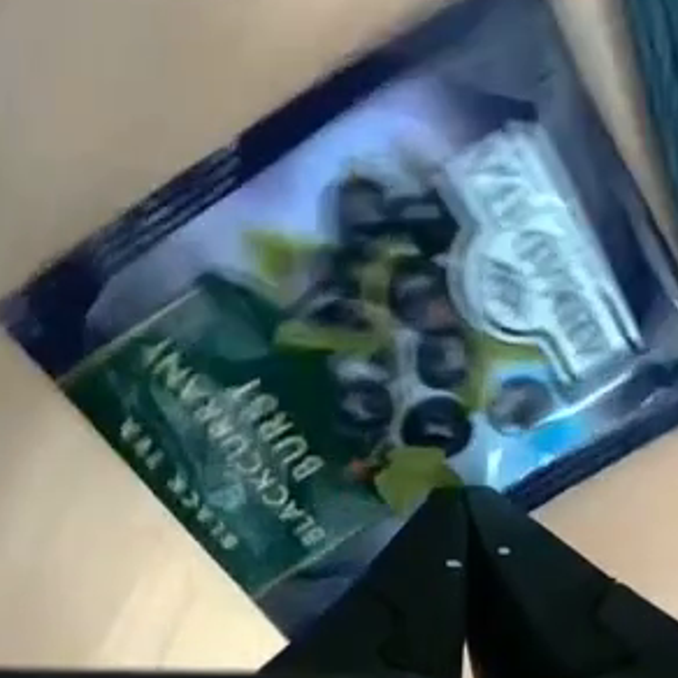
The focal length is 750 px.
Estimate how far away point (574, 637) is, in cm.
6.5
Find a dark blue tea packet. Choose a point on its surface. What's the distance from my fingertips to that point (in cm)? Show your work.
Where the fingertips would meet: pixel (467, 522), depth ≈ 11.0 cm
Dark blue tea packet: pixel (377, 321), depth ≈ 9.5 cm
Forward = object depth - fingertip depth = 9.5 - 11.0 = -1.5 cm
Right of the fingertips ≈ -1.3 cm
Down from the fingertips ≈ -2.8 cm
Total distance = sqrt(forward^2 + right^2 + down^2) = sqrt((-1.5)^2 + (-1.3)^2 + (-2.8)^2) = 3.4 cm
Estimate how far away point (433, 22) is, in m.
0.086
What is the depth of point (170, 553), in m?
0.105
